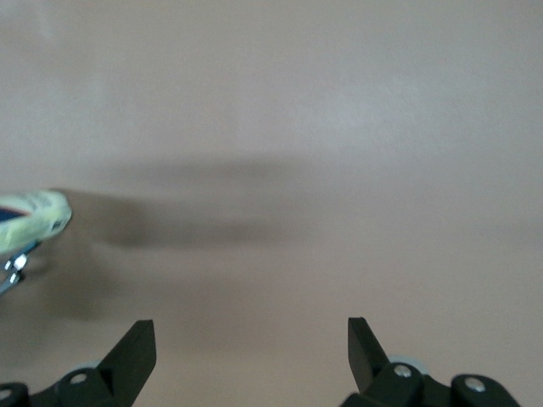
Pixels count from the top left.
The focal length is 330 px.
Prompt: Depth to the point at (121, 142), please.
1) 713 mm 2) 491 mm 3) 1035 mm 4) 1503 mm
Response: 2

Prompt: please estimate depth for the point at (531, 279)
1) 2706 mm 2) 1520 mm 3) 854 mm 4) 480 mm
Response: 4

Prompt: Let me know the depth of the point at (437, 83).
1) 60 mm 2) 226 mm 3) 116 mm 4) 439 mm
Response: 4

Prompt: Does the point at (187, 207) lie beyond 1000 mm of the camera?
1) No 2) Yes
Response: 1

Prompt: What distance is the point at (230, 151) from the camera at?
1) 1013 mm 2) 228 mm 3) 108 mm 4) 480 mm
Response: 4

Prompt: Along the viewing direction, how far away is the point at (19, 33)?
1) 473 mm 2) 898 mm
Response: 1

